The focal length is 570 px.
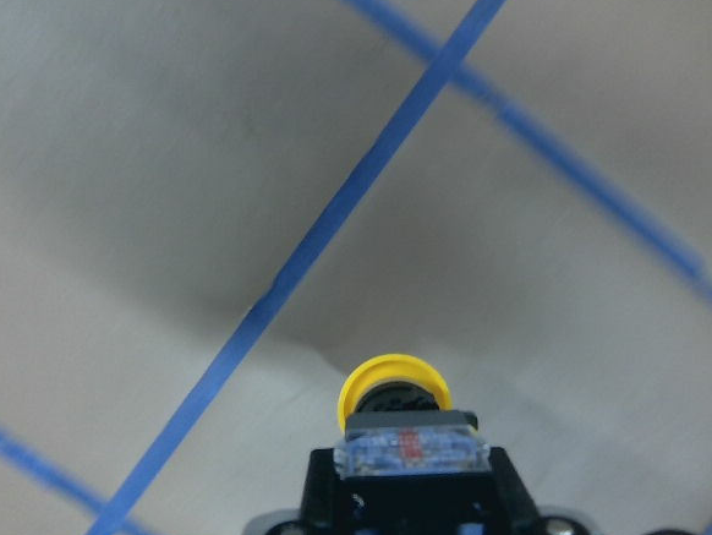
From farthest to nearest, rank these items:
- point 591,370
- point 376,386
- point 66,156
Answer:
point 591,370
point 66,156
point 376,386

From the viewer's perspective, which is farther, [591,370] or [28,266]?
[591,370]

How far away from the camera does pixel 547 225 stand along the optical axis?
0.258 m

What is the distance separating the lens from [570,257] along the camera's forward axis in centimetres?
26.0

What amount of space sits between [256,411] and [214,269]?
6.6 cm

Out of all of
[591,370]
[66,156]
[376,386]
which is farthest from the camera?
[591,370]

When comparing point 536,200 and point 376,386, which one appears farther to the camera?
point 536,200

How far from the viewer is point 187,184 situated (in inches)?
9.63

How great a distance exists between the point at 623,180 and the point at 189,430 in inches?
8.94

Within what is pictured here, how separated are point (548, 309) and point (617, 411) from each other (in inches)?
2.39

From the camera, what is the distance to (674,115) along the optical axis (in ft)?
0.849

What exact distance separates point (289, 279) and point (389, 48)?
0.110 m

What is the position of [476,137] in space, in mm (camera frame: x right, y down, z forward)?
(54, -58, 253)

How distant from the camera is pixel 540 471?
0.265 meters

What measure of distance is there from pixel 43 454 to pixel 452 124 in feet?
0.757

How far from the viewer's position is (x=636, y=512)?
0.270 metres

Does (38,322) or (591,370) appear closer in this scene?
(38,322)

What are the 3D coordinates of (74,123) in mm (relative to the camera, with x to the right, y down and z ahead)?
(-118, -61, 240)

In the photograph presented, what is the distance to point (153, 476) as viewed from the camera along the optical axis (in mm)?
252

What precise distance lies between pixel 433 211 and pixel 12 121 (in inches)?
7.15

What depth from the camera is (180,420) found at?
25.1 cm

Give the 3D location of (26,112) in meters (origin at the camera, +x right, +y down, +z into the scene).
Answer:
(-0.137, -0.065, 0.238)

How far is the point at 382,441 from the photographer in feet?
0.472
